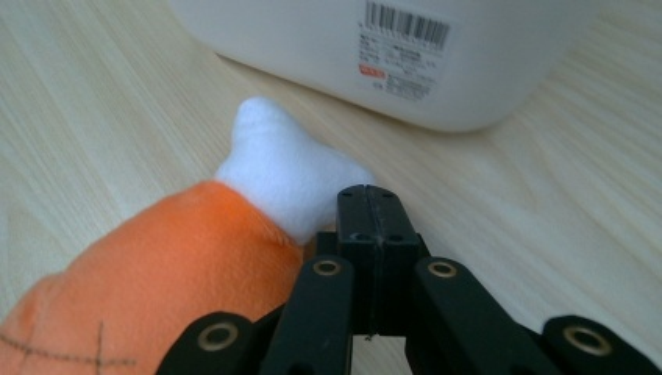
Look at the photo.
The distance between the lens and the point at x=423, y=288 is 0.065 meters.
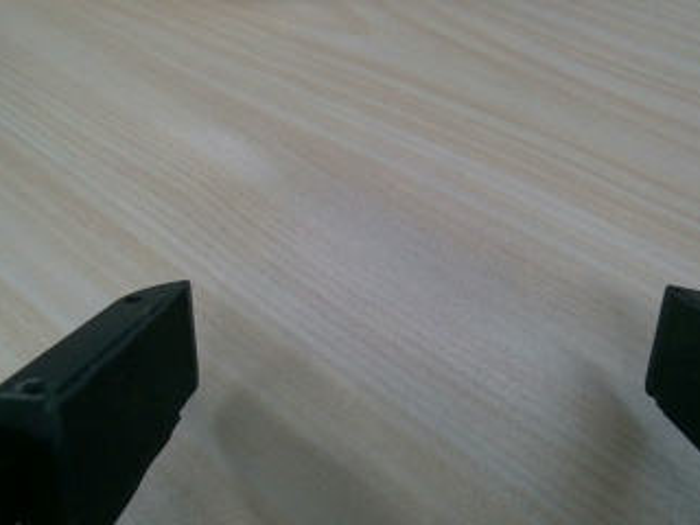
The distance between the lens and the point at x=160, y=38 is 0.169 meters.
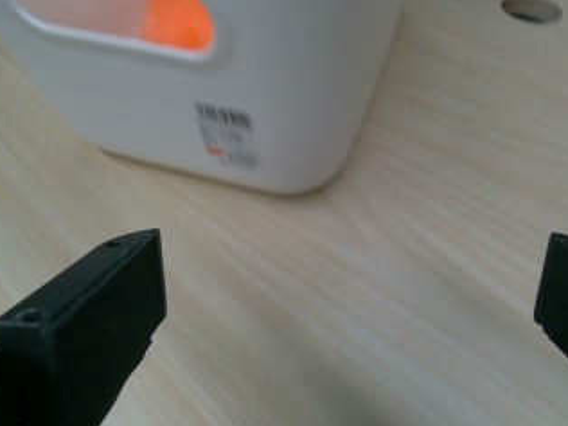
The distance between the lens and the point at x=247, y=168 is 0.190 meters.
